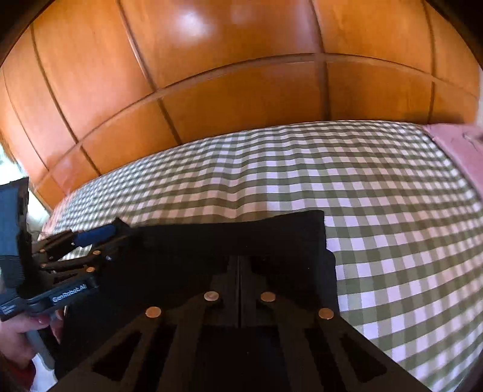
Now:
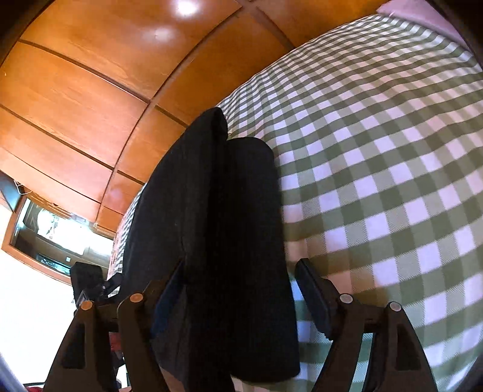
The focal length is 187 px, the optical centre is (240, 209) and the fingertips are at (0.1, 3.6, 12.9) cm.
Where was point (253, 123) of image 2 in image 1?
[287, 196]
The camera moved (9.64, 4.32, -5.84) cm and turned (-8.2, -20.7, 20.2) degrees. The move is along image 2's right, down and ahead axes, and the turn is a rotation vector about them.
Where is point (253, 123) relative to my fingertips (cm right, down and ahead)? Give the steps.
Same point in image 1: (287, 196)
Lens distortion: small
Corrected for the turn = (287, 196) rotated by (8.2, 20.7, -20.2) degrees = (356, 132)
Shift in x = 356 - 253 = 103 px
Pixels from centre = 356 - 240 = 116 px
Depth = (focal length * move right - pixels from centre * move ahead) / shift = (187 * 9.64 - 116 * (-5.84)) / 103 = (1802.68 - (-677.44)) / 103 = 2480.12 / 103 = 24.1 cm
Right of the camera: about 1.8 cm
Down from the camera: about -12.0 cm
Offset = (right, down, depth) - fingertips = (1.8, -12.0, 24.1) - (0.1, 3.6, 12.9) = (1.7, -15.6, 11.2) cm
Between the fingers? no
